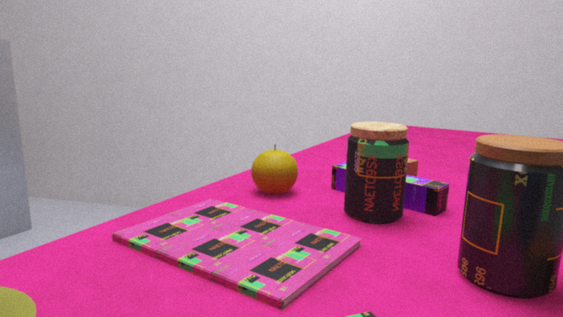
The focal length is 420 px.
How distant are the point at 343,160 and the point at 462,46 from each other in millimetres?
1736

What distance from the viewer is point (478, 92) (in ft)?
7.749

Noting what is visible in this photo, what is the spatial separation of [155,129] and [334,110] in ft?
3.930

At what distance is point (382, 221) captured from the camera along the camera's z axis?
0.567 meters

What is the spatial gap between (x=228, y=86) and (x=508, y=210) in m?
2.395

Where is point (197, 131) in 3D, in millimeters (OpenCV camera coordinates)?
(-548, -178, 2768)

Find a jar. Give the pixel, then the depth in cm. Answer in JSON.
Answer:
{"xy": [376, 172], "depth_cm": 55.3}

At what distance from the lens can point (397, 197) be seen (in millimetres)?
567

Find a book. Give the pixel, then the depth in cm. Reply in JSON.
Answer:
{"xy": [242, 249], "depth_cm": 46.7}

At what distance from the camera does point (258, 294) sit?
0.382 meters

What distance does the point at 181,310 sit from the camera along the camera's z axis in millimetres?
367

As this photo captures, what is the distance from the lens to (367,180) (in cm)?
55.9

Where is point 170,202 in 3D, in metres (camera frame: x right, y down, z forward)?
(-0.169, 0.067, 0.647)

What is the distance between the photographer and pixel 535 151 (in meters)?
0.365

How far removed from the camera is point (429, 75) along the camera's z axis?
7.865 feet

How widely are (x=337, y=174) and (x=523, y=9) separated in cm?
208.4

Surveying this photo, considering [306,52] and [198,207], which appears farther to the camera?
[306,52]

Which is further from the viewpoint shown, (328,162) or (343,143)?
(343,143)

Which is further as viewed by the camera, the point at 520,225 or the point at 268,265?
the point at 268,265
